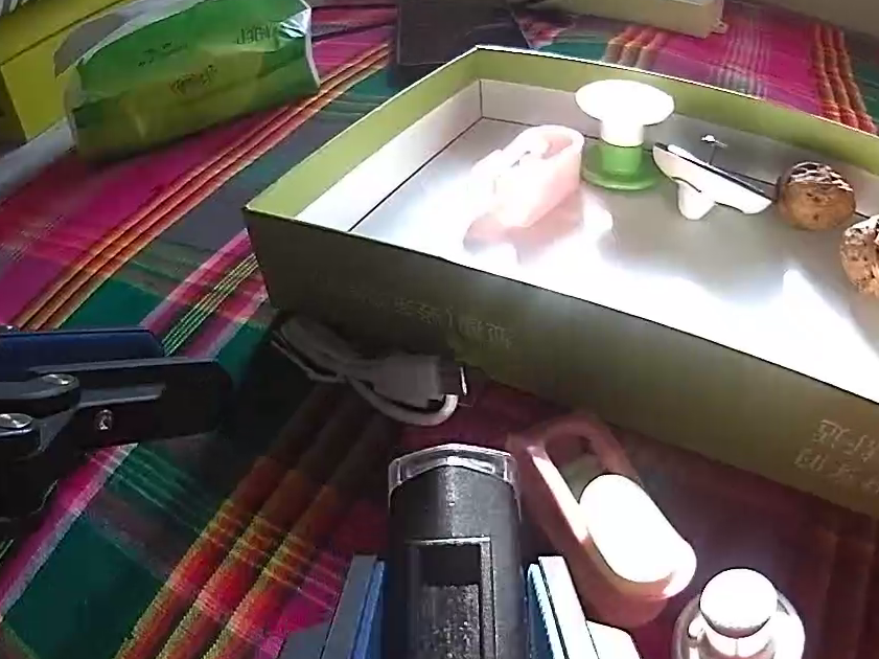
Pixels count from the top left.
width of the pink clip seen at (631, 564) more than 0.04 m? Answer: no
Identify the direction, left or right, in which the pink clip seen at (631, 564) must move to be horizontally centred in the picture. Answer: left
